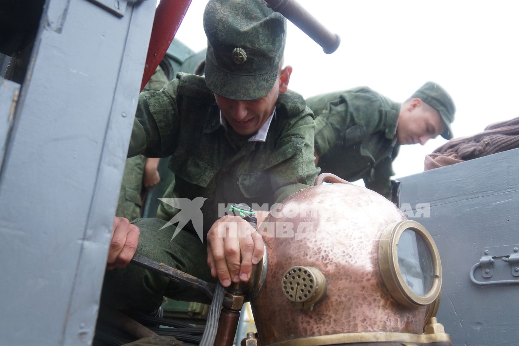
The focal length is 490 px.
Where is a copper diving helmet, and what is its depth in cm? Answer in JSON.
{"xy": [349, 318], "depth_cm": 79.8}
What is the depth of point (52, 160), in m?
0.646
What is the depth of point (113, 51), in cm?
71.8
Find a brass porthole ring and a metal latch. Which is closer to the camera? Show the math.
Brass porthole ring: pixel (395, 269), depth ≈ 80.8 cm
Metal latch: pixel (503, 271), depth ≈ 113.0 cm
Comparison: 80.8 < 113.0
Closer to the camera: brass porthole ring
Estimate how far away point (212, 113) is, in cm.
134.8
